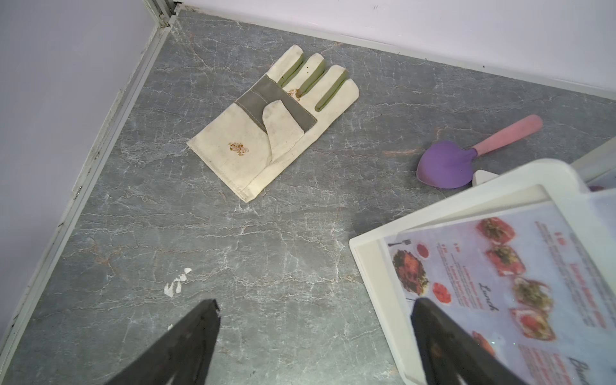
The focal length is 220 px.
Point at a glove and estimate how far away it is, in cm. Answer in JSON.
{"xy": [277, 119], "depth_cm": 33.6}
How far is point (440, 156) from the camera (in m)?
0.334
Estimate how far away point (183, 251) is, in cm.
28.5
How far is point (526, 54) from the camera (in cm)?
38.7
